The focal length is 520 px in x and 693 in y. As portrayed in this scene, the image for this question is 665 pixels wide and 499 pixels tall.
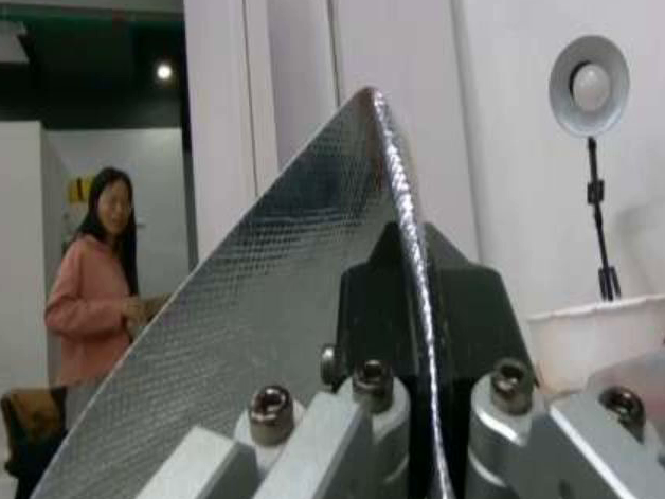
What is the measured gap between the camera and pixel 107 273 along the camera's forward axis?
2379 mm

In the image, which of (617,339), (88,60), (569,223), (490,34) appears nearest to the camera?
(617,339)

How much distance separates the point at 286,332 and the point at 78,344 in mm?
2382

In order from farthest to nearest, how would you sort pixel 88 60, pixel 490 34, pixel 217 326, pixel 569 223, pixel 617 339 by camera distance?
pixel 88 60 → pixel 490 34 → pixel 569 223 → pixel 617 339 → pixel 217 326

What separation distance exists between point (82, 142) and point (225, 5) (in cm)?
495.7

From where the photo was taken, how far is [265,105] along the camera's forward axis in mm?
1319

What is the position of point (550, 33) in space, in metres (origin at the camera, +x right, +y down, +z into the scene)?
(0.550, -0.409, 1.258)

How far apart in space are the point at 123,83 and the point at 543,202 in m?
5.462

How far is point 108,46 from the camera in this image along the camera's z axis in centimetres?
512.9

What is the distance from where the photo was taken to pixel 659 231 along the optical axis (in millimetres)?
1005

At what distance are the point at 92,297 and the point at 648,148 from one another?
2.162m

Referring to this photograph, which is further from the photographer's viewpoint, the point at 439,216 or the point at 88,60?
the point at 88,60

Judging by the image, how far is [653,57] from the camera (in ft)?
3.232

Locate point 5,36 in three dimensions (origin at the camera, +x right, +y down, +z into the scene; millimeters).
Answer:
(-2933, -1442, 4807)

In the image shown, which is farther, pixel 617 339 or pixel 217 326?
pixel 617 339

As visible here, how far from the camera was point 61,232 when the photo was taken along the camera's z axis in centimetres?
367.8

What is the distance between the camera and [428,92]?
5.167 feet

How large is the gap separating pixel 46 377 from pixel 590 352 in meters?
3.297

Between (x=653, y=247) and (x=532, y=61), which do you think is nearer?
(x=653, y=247)

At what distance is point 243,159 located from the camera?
4.263ft

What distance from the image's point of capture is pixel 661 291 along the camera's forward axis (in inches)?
39.64

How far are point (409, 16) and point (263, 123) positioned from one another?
0.577 m

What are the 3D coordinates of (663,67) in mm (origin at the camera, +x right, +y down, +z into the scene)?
(654, -270, 967)
